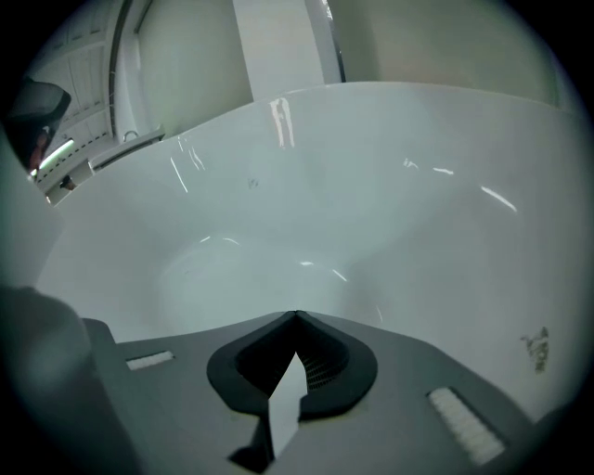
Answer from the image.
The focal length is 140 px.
[INFO] farther item, point (378, 151) vs the smooth tub basin located at (278, 224): smooth tub basin located at (278, 224)
[INFO] farther of point (391, 252) and point (330, 253): point (330, 253)
[INFO] point (404, 137) depth (from camera) (inches): 6
[INFO] deeper of point (249, 243) and point (380, 147): point (249, 243)
[INFO] point-to-point distance point (330, 253)–point (404, 137) (inches): 11
[INFO] point (179, 303) distance from lens (inches): 15
[INFO] straight-line distance point (380, 147) to the smooth tub basin located at (278, 224) (inches): 12
